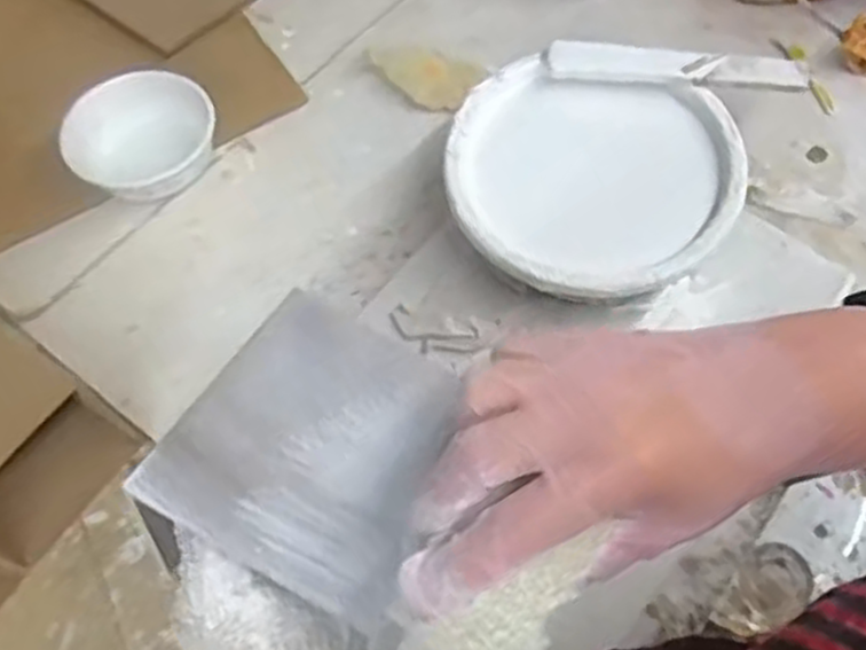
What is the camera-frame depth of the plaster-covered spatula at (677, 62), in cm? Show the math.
Edge pixels: (544, 59), (808, 77)
Real size across the view ≈ 20.7 cm
Size in the image = sqrt((808 - 544)^2 + (77 - 59)^2) = 265 px
Focal length ≈ 890 px
Depth = focal length * real size / size in the image = 890 * 20.7 / 265 = 69.5 cm
